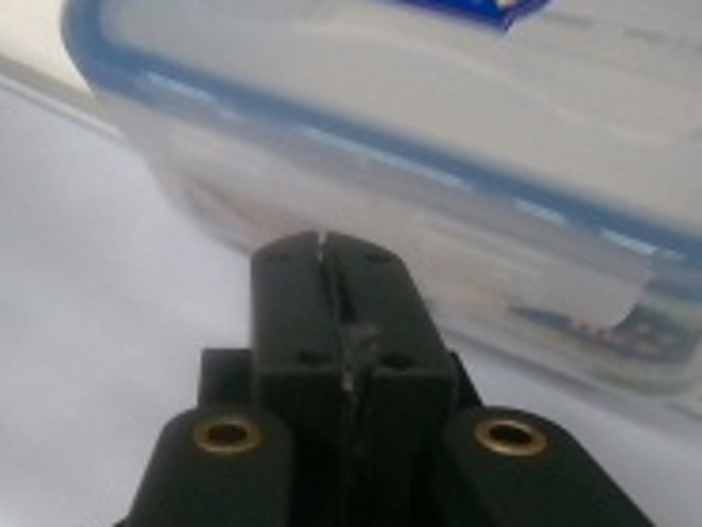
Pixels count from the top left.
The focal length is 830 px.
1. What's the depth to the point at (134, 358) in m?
0.171 m
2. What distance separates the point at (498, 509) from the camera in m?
0.063 m
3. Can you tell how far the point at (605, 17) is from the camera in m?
0.105 m
